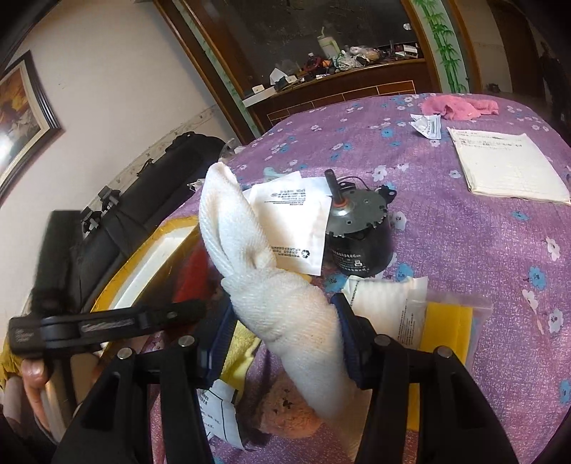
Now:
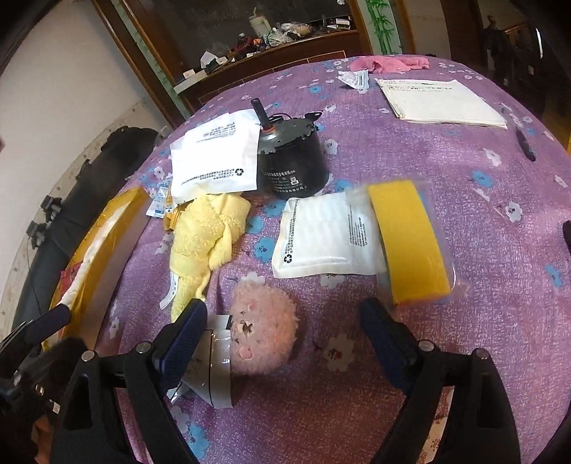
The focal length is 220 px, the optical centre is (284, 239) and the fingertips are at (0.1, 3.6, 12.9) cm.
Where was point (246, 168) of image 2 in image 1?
[312, 249]
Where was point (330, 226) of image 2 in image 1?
[384, 319]
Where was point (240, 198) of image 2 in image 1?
[302, 284]
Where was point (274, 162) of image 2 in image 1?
[341, 243]
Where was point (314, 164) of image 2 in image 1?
[380, 243]
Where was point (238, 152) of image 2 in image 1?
[307, 229]
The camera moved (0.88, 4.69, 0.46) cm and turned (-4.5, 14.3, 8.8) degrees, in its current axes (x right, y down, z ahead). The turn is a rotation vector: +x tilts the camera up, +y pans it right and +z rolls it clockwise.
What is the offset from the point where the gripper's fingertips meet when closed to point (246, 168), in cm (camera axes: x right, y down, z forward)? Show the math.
In image 1: (312, 249)
Lens distortion: small
With the camera's turn undone = (312, 249) rotated by (4.5, -14.3, -8.8) degrees = (257, 232)
Parallax in y = 232 - 168 = 64 px
Pixels from centre = 232 - 239 = -7 px
Depth = (focal length * move down - pixels from centre * move ahead) / parallax = (220 * 4.69 - (-7) * 0.46) / 64 = (1031.8 - (-3.22)) / 64 = 1035.02 / 64 = 16.2 cm
Right of the camera ~ -3.0 cm
Down from the camera ~ -5.5 cm
From the fingertips = (right, down, depth) - fingertips = (-3.0, -5.5, 16.2) - (0.1, 3.6, 12.9) = (-3.1, -9.1, 3.3) cm
Between the fingers? no
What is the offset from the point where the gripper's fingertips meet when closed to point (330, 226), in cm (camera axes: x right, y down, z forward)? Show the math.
In image 1: (384, 319)
Lens distortion: too large to triangulate
Estimated depth ~ 15.3 cm
Right of the camera = (x - centre x) * depth / focal length = (330 - 284) * 15.3 / 220 = 3.2 cm
Down from the camera = (y - centre y) * depth / focal length = (226 - 239) * 15.3 / 220 = -0.9 cm
From the fingertips = (right, down, depth) - fingertips = (3.2, -0.9, 15.3) - (0.1, 3.6, 12.9) = (3.1, -4.5, 2.4) cm
Between the fingers? no
